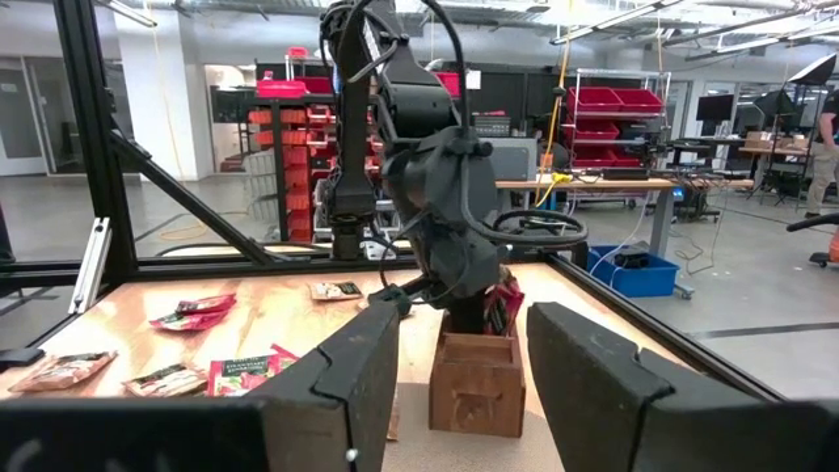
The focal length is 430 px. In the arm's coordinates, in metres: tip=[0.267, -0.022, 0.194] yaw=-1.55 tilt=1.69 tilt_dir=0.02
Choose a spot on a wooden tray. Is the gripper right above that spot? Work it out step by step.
Wooden tray: pixel (477, 380)
Where the gripper would land: below the picture
Error right in the picture ≈ 0.038 m
Error up in the picture ≈ 0.216 m
Picture right, in the arm's axes = (cos(yaw), sin(yaw)) = (cos(-1.55), sin(-1.55)) = (0.021, -1.000)
Picture up, in the arm's axes = (-sin(yaw), cos(yaw)) = (1.000, 0.021)
Move = error right × picture right + error up × picture up = 0.038 × (0.021, -1.000) + 0.216 × (1.000, 0.021) = (0.217, -0.033) m
New position = tip + move = (0.267, -0.022) + (0.217, -0.033) = (0.484, -0.055) m
Length of the move = √(0.217² + (-0.033)²) = 0.219 m
Lined up (within 0.02 m)? 0.219 ≥ 0.02, so no
